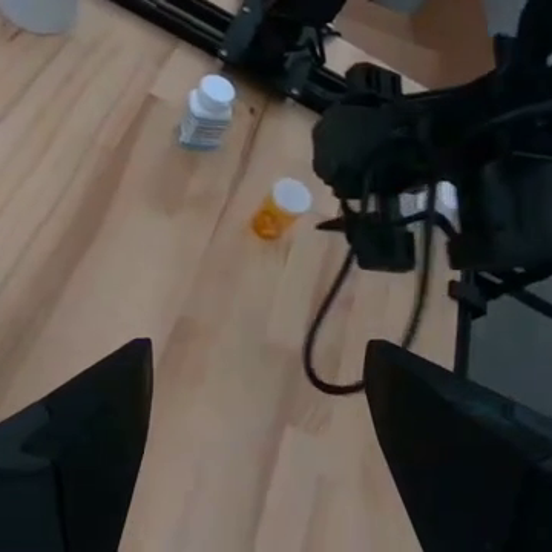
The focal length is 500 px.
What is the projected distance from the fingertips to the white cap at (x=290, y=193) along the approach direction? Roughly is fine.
0.44 metres
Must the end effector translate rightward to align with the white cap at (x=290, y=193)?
yep
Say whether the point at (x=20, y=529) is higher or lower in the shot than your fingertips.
lower
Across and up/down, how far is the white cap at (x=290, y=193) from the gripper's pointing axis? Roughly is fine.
0.06 metres to the right and 0.04 metres down
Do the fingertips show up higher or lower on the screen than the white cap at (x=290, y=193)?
lower
